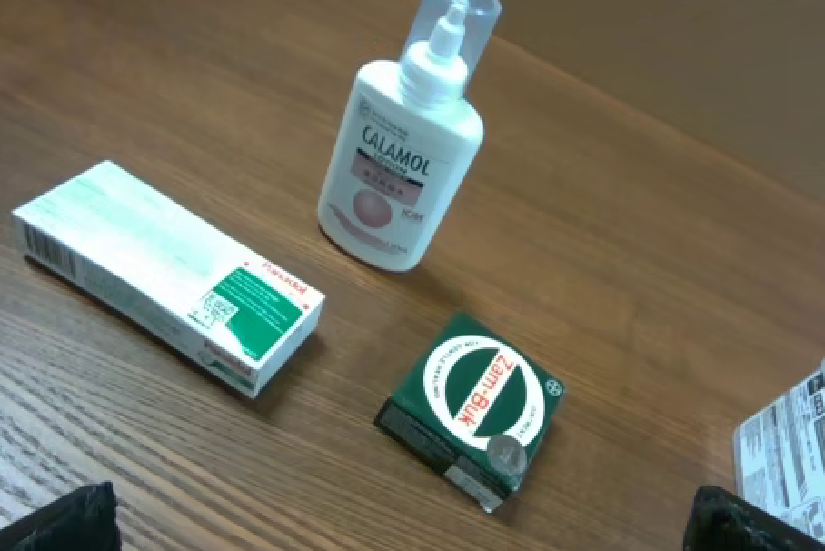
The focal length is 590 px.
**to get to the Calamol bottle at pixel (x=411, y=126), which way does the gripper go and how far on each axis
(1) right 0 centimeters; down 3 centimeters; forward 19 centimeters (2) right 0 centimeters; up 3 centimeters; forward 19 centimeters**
(2) right 0 centimeters; up 3 centimeters; forward 19 centimeters

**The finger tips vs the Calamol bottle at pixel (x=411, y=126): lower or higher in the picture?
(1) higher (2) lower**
(2) lower

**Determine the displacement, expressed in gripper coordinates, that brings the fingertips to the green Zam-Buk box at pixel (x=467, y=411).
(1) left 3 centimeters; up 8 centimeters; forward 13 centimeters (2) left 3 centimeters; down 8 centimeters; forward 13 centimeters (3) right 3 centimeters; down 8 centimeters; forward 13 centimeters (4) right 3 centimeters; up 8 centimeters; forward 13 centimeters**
(3) right 3 centimeters; down 8 centimeters; forward 13 centimeters

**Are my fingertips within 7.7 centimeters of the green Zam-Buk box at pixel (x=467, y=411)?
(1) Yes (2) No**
(2) No

